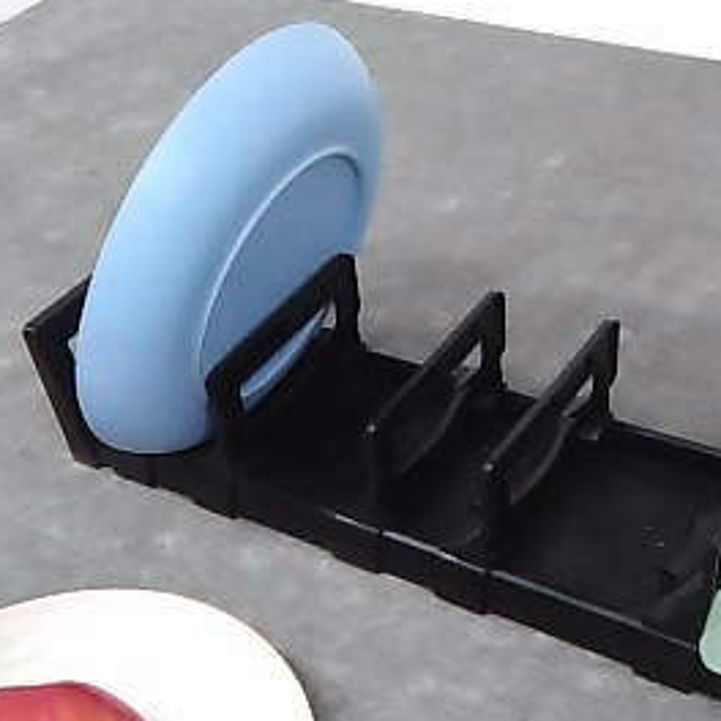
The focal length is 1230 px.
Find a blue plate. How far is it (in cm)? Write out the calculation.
Location: (249, 192)
Edges: (82, 413), (362, 64)
Size in pixels = √((362 − 82)² + (413 − 64)²) = 447 px
Physical size ≈ 18.3 cm
Distance from the camera = focal length × physical size / size in pixels = 1230 × 18.3 / 447 = 50.4 cm
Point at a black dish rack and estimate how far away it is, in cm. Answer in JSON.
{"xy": [539, 512], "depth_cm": 53.1}
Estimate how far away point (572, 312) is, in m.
0.643
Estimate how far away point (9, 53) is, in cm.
97.3
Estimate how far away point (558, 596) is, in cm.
47.9
